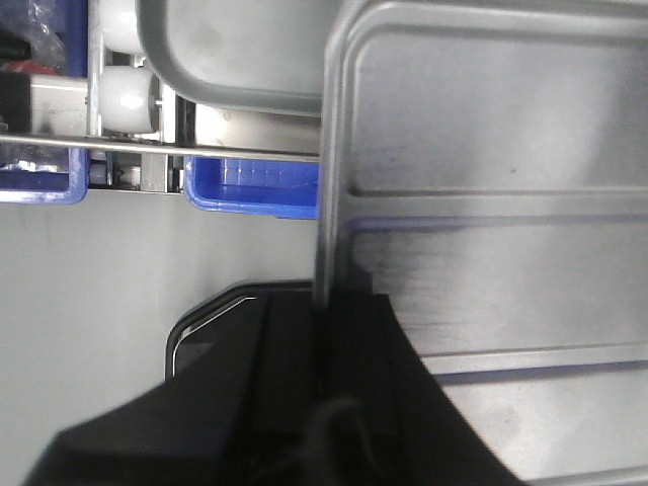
Operator: Checking: how far is point [26, 455] from my camera right now?
A) 99.3cm
B) 59.1cm
C) 280.5cm
D) 166.9cm
Robot: A
Operator: Compare the depth of point [150, 432] and point [485, 382]; which is closer to the camera?
A) point [150, 432]
B) point [485, 382]
Robot: A
Operator: How far is point [318, 220] from where the picture was taken?
A) 20.5cm
B) 12.5cm
Robot: B
Operator: For this image, determine the depth of point [414, 264].
A) 3.6cm
B) 13.5cm
C) 26.4cm
D) 7.0cm
Robot: B
